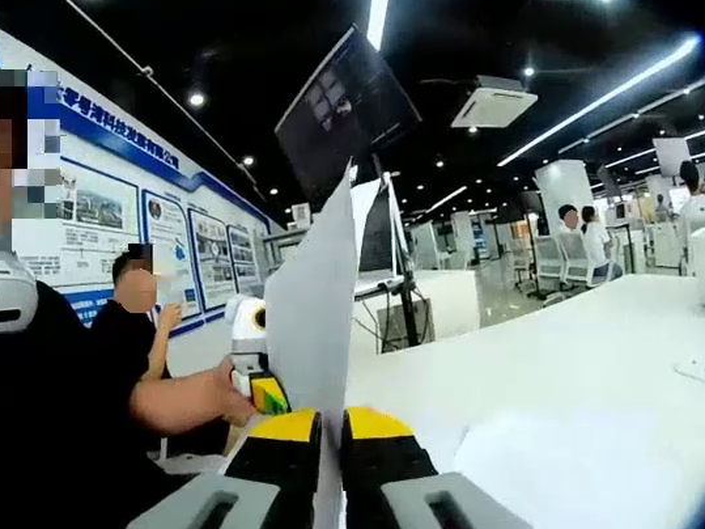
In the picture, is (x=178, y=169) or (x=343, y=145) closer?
(x=343, y=145)

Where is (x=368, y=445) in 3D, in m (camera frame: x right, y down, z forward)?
(0.006, 0.057, 0.074)

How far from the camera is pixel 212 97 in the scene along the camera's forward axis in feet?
7.136

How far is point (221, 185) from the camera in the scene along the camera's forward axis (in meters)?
3.413

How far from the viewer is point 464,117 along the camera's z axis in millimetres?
2884

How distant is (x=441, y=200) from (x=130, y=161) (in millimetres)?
4978

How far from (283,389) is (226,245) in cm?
352.3

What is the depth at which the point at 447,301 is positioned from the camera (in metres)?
1.928

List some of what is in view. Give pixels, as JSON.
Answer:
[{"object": "white table", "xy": [590, 400]}, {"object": "papers", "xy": [313, 321]}]

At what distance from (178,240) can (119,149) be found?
102.9 centimetres

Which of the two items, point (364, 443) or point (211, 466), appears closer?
point (364, 443)

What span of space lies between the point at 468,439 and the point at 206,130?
138.41 inches

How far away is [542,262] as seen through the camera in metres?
3.073

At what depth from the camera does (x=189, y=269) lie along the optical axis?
223.6 centimetres

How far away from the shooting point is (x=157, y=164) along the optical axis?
187.7 centimetres

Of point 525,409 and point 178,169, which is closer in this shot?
point 525,409

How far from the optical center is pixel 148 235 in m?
1.667

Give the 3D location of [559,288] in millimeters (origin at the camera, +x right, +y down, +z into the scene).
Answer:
(2692, 248, 2820)
